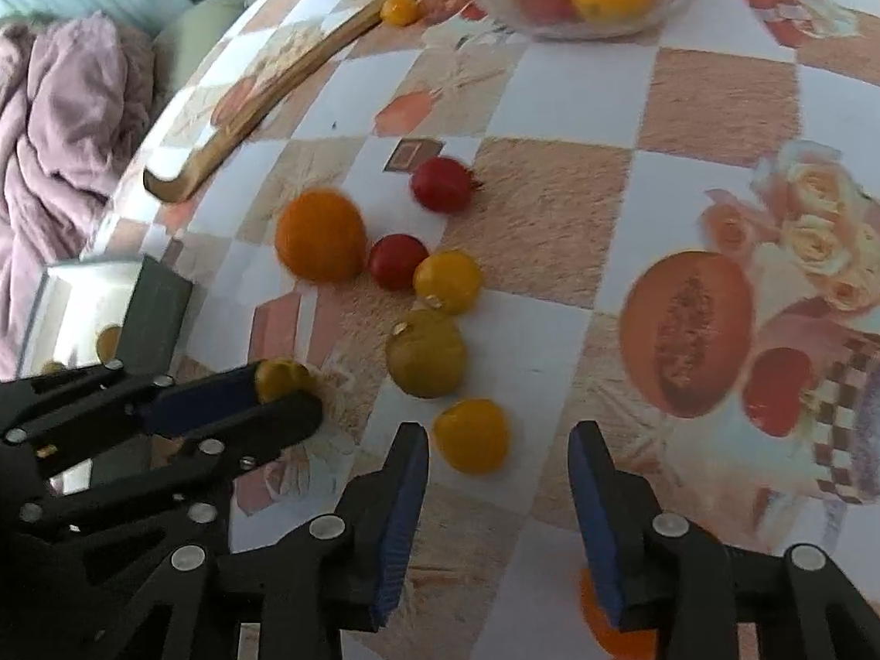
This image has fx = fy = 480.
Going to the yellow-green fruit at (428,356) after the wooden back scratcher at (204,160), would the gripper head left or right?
right
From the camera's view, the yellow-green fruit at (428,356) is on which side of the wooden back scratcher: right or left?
right
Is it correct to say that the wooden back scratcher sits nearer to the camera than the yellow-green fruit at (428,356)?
no
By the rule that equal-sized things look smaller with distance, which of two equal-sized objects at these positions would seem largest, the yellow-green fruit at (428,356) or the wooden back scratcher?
the yellow-green fruit
